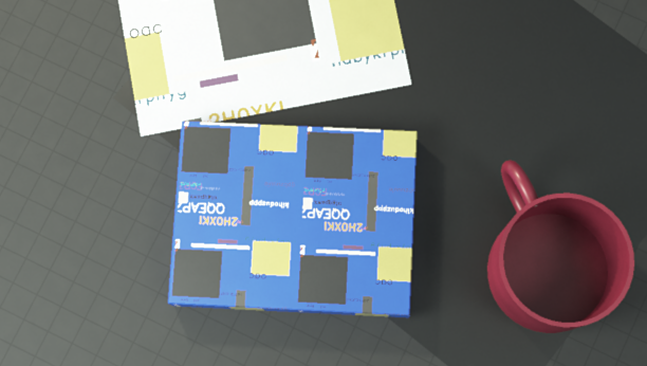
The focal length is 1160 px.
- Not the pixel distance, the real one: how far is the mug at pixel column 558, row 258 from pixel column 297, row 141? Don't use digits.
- Twenty-one centimetres.
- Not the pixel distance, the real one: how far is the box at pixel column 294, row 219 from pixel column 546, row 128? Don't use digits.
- Twenty centimetres.
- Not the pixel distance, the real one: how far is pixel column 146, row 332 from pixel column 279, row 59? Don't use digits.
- Twenty-three centimetres.
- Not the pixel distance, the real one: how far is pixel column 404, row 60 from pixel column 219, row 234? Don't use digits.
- Nineteen centimetres.
